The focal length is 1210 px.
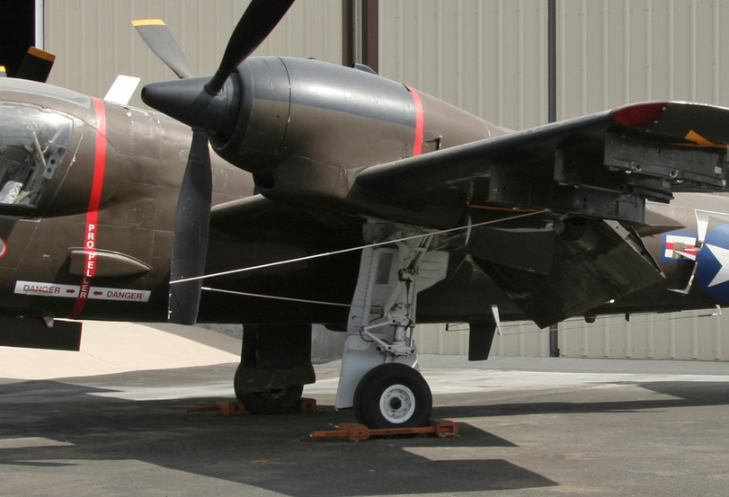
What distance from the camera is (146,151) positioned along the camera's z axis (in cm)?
1166

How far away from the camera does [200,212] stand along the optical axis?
10.7 metres

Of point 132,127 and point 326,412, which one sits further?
point 326,412

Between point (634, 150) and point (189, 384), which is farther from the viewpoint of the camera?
point (189, 384)

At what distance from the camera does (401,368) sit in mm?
11565

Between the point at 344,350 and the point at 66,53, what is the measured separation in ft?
51.7

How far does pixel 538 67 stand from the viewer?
21.4 metres

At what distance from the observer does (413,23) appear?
73.5 feet

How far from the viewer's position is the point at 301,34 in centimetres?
2312

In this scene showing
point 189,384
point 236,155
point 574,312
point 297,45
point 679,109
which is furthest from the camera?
point 297,45

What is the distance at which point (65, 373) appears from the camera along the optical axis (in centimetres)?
1898

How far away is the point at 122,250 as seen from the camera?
1163 cm

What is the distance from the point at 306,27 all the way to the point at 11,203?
12.8 metres

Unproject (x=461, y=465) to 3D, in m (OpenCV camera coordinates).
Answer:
(0.81, 1.79, 10.04)

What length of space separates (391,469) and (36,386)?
9080 millimetres

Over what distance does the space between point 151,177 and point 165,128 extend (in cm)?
55

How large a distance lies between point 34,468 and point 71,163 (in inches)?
110

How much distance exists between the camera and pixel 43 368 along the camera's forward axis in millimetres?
19153

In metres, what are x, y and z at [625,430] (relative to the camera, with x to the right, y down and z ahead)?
(2.64, 1.85, 12.14)

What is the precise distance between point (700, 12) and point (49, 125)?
12.8 meters

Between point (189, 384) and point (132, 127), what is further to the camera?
point (189, 384)

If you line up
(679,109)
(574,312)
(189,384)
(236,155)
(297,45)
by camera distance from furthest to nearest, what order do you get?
1. (297,45)
2. (189,384)
3. (574,312)
4. (236,155)
5. (679,109)

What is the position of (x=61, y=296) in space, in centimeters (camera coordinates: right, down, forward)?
(-279, 44, 1152)
